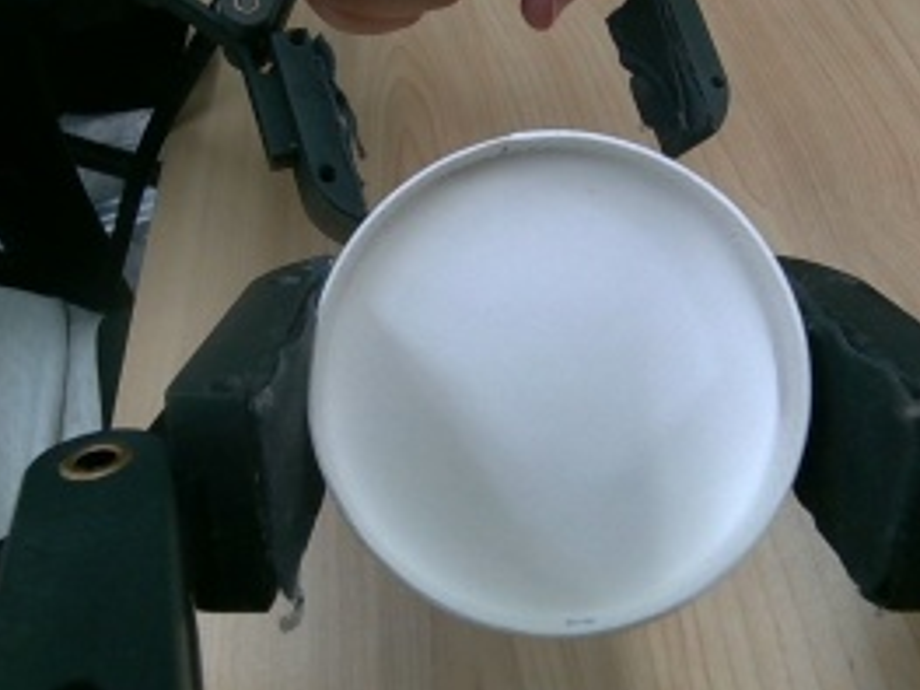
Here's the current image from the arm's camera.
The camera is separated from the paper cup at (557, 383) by 8.0 centimeters.
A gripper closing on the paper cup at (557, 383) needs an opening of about 5.2 centimeters.
